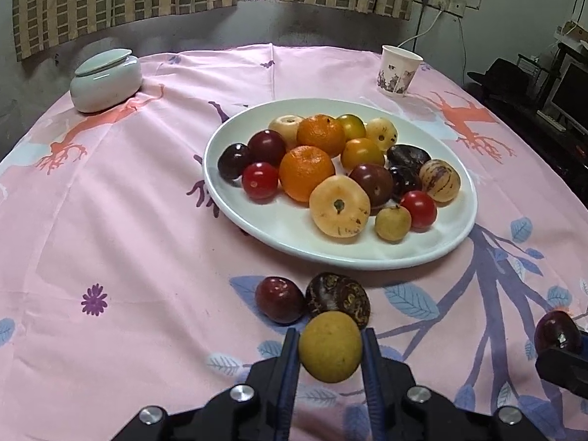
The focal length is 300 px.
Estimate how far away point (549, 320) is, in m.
0.130
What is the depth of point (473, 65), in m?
1.114
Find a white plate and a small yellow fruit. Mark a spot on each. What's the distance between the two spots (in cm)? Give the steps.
White plate: pixel (280, 222), depth ≈ 23.9 cm
Small yellow fruit: pixel (330, 343), depth ≈ 10.9 cm
Gap in the image plane ≈ 7.1 cm
Depth gap = 23.9 - 10.9 = 13.0 cm
Straight-line distance = √(gap in the image plane² + depth gap²) = √(7.1² + 13.0²) = 14.8 cm
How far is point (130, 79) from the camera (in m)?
0.363
